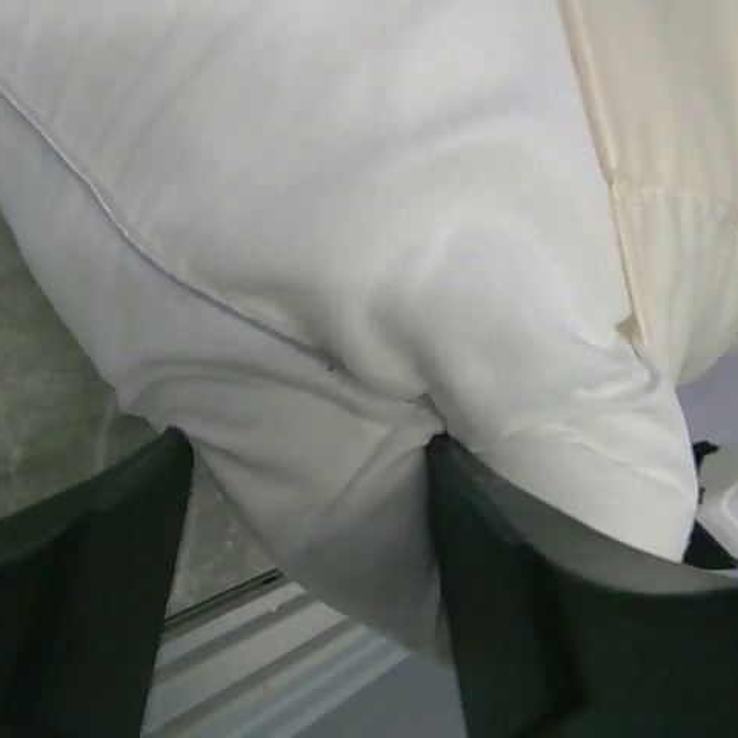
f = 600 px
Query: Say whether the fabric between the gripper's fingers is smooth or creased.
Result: creased
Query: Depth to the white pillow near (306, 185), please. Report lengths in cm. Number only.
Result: 13.7
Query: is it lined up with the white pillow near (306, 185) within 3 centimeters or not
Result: no
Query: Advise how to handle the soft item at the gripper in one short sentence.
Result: Pinch a firm fold of the fabric and lift slowly, since it is soft and can sag.
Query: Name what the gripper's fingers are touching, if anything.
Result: a white pillow
